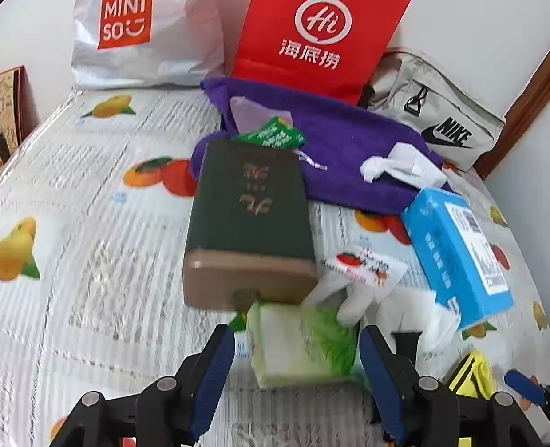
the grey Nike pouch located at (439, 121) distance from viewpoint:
429 mm
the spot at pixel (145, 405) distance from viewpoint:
58 mm
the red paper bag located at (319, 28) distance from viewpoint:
340 mm
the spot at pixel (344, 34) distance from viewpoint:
345 mm
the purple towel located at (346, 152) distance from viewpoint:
361 mm
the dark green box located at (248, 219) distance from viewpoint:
164 mm
